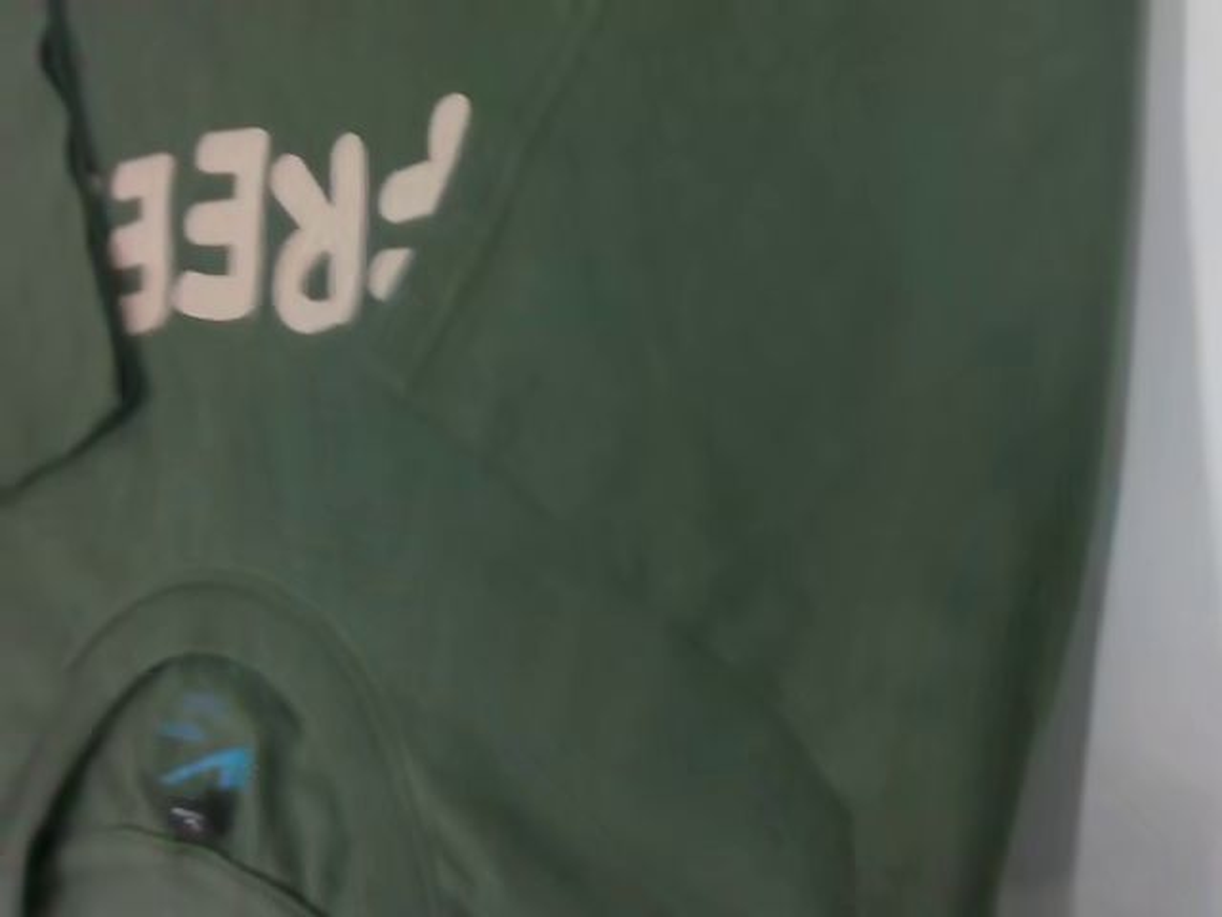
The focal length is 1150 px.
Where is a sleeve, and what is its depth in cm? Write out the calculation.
Location: (65, 383)
Edges: (66, 42), (66, 459)
Span in pixels = 459 − 42 = 417 px
Physical span ≈ 14.0 cm
Distance from the camera = focal length × physical span / span in pixels = 1150 × 14.0 / 417 = 38.6 cm
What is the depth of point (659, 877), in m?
0.225
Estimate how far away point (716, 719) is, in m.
0.222
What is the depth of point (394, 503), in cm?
28.0
